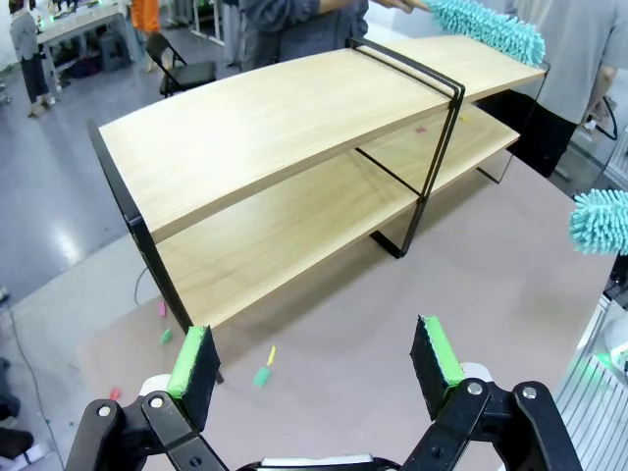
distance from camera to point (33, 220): 1732 mm
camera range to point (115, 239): 1683 mm
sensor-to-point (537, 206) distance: 806 mm
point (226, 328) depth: 563 mm
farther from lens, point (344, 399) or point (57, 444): point (57, 444)
